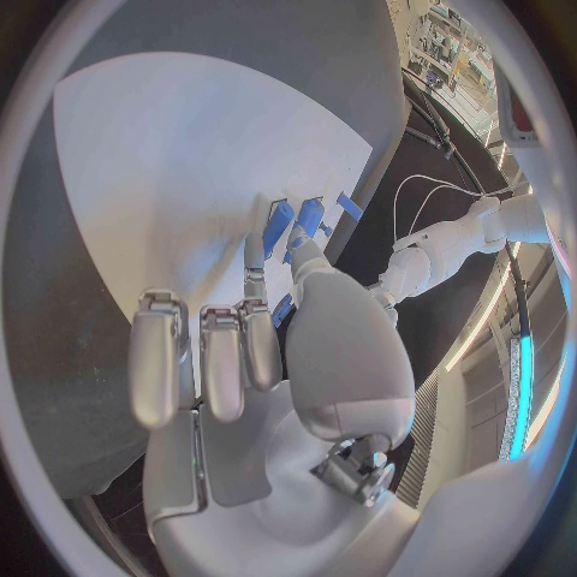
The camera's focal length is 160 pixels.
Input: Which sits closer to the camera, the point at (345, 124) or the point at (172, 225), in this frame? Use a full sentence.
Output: Comparing the point at (345, 124) with the point at (172, 225), the nearer to the camera is the point at (172, 225).
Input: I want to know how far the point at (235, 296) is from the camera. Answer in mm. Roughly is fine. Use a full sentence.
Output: The picture puts the point at (235, 296) at a depth of 180 millimetres.
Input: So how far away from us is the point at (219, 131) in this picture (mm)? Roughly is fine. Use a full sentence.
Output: In this image, the depth of the point at (219, 131) is roughly 64 millimetres.
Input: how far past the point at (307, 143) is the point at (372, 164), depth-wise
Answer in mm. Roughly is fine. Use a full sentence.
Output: The point at (372, 164) is more remote from the camera than the point at (307, 143) by 191 millimetres.
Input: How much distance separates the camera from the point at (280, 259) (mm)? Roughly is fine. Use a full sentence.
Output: Measured from the camera, the point at (280, 259) is 178 millimetres away.
